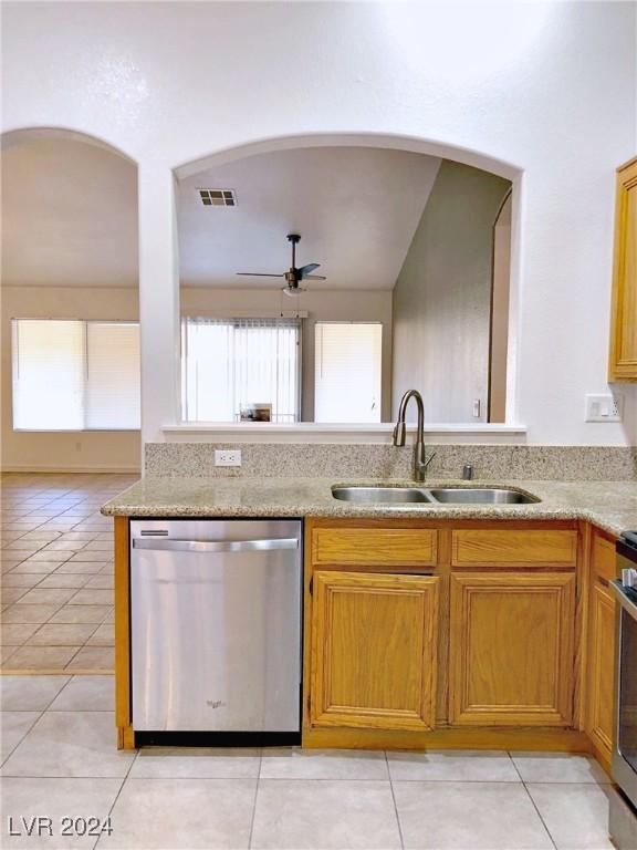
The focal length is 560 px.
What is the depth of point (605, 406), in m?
2.443
